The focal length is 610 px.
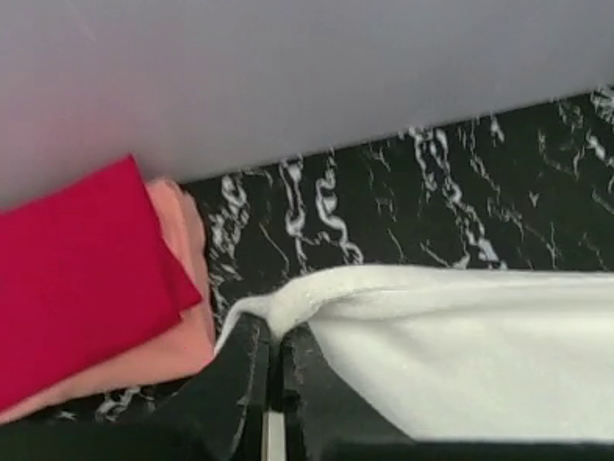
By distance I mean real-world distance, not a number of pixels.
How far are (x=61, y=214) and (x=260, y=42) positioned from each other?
26.7 cm

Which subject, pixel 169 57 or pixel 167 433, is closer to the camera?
pixel 167 433

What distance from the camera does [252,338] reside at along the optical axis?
12.2 centimetres

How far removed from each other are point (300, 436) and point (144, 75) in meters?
0.564

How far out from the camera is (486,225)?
2.152 feet

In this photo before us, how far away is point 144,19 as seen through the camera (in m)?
0.536

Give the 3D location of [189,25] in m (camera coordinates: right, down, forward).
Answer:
(-0.106, -0.184, 0.551)

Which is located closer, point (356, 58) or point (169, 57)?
point (169, 57)

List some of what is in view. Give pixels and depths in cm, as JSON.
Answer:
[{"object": "salmon t-shirt", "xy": [169, 353], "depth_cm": 57.5}, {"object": "magenta t-shirt", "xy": [50, 286], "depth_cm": 58.7}]

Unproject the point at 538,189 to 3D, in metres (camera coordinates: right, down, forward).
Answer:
(0.252, -0.044, 0.673)

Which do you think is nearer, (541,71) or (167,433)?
(167,433)

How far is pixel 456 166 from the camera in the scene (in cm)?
70.0

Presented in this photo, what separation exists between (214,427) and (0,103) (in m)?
0.598

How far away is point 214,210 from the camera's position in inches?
27.75

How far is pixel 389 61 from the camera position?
0.636m

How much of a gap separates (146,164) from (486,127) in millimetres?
399

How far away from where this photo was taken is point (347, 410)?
0.087 m

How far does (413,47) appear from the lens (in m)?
0.626
